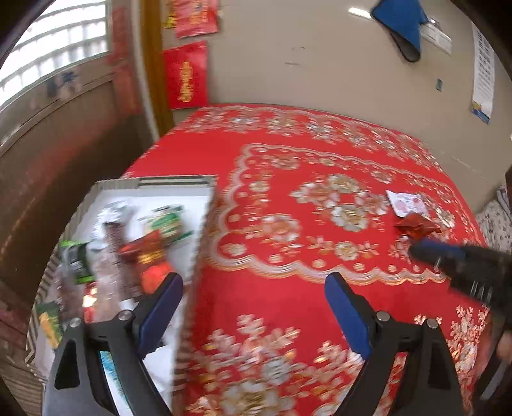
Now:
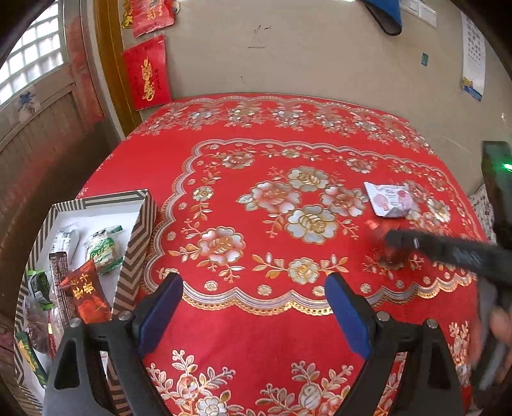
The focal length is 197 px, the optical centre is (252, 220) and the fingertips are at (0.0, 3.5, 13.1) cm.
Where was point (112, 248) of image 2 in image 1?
[177, 223]
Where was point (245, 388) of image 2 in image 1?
[308, 346]
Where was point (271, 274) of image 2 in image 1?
[323, 251]
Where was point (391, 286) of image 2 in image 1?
[410, 269]
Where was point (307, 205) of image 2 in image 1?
[344, 203]
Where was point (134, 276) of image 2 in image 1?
[202, 248]
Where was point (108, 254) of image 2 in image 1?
[174, 227]
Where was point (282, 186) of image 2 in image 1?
[324, 187]
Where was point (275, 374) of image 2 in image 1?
[331, 333]
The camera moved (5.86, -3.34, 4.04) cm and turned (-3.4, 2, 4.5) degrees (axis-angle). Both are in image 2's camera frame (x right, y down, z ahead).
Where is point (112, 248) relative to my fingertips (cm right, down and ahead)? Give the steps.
Match in image 1: (177, 223)
Lens distortion: too large to triangulate
Estimated depth ≈ 17.0 cm
Right of the camera ≈ -15.1 cm
Down from the camera ≈ 3.0 cm
From the fingertips = (right, down, depth) − fingertips = (-15.1, 3.0, 17.0) − (0.0, 3.5, 13.1) = (-15.1, -0.5, 3.9) cm
Would closing now pinch that exact spot? no
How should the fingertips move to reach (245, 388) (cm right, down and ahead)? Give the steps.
Match in image 1: (308, 346)
Lens distortion: too large to triangulate
Estimated depth ≈ 11.6 cm
Right of the camera ≈ -0.6 cm
Down from the camera ≈ 13.7 cm
From the fingertips = (right, down, depth) − fingertips = (-0.6, 13.7, 11.6) − (0.0, 3.5, 13.1) = (-0.6, 10.2, -1.5) cm
Would closing now pinch that exact spot? no
